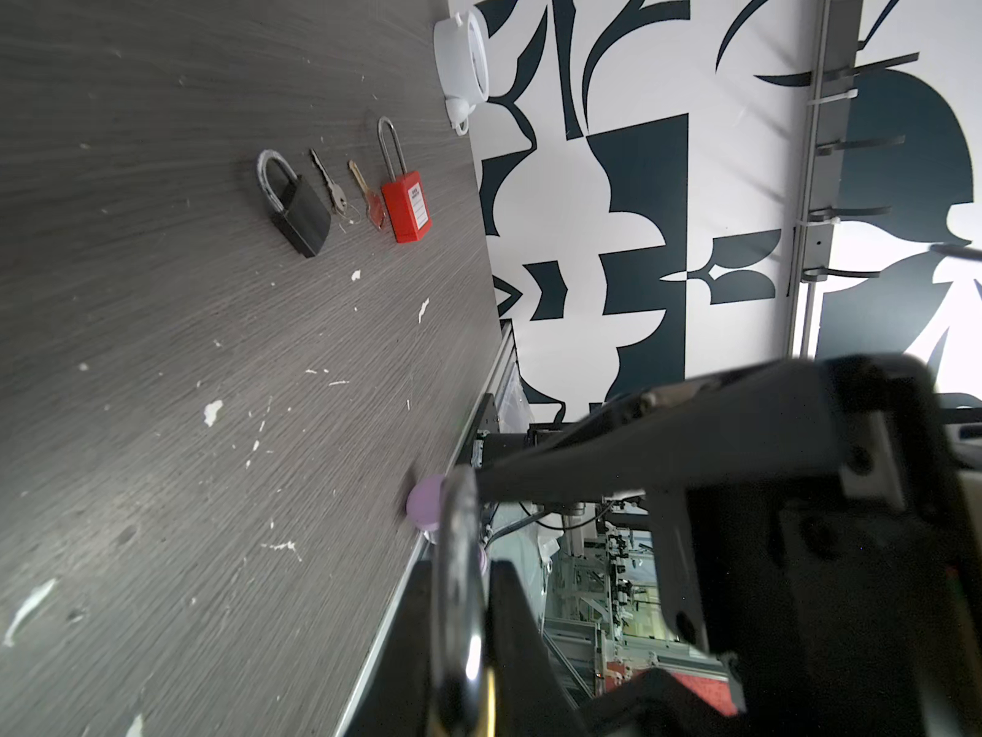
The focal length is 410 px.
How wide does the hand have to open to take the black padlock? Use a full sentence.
The width across the black padlock works out to 2.8 cm.

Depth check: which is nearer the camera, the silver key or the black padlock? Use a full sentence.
In the comparison between the silver key and the black padlock, the closer to the camera is the black padlock.

